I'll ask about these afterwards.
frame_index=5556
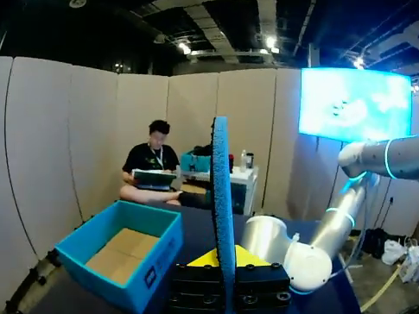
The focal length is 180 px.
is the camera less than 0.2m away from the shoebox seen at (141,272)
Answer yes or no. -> No
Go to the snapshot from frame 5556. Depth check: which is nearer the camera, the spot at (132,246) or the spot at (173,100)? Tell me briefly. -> The nearer one is the spot at (132,246).
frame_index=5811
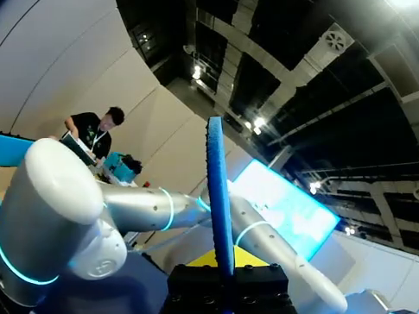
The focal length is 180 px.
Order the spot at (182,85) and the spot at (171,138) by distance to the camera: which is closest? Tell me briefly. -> That would be the spot at (171,138).
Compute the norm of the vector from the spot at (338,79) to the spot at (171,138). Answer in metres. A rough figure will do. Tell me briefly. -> roughly 3.6m
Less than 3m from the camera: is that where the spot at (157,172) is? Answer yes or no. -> Yes
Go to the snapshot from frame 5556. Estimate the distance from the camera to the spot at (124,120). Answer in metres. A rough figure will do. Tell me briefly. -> 2.2m or so.
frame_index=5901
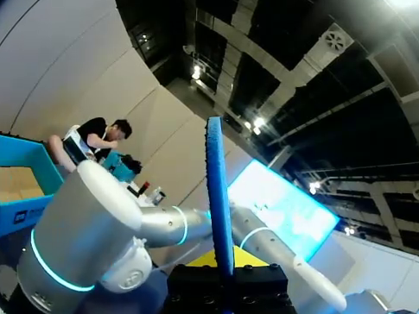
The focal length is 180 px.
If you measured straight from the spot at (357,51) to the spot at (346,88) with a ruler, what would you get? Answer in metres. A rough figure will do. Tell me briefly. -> Straight line: 1.0m.
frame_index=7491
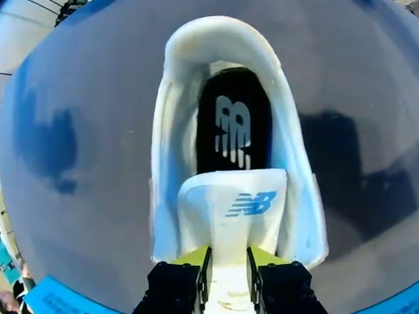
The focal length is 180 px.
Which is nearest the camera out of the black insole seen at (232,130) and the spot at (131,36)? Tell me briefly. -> That would be the black insole seen at (232,130).
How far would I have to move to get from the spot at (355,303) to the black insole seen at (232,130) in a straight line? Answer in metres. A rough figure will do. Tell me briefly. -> I'd say 0.4m.
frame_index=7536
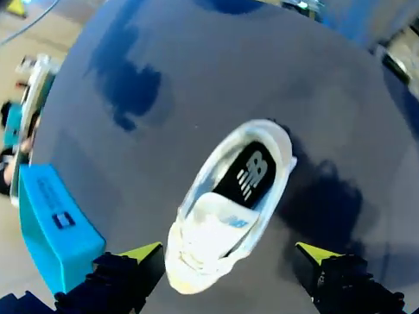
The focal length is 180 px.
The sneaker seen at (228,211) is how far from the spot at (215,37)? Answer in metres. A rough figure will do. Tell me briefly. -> About 0.3m.
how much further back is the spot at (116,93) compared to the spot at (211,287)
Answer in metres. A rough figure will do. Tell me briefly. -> The gap is 0.1m.
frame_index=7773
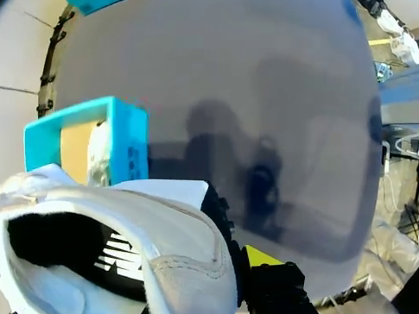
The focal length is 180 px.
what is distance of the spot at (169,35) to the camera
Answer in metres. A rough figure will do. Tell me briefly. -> The depth is 0.4m.
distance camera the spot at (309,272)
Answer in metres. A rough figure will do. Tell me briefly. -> Somewhere near 0.4m.
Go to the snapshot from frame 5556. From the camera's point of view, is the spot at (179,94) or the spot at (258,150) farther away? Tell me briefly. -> The spot at (179,94) lies farther out.
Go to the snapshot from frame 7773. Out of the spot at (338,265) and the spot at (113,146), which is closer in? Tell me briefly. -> The spot at (113,146), by the look of it.
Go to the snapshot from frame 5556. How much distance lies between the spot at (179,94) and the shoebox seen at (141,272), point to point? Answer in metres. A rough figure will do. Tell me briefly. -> approx 2.5m
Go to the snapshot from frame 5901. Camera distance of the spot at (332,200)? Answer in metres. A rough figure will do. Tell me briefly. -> Around 6.2m.
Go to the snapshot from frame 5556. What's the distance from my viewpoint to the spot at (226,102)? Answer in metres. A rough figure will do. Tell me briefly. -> 2.2m.
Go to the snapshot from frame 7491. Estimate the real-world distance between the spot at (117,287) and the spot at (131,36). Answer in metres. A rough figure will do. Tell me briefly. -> About 0.4m apart.
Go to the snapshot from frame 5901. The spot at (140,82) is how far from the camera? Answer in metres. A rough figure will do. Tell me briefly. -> 2.4m, roughly.
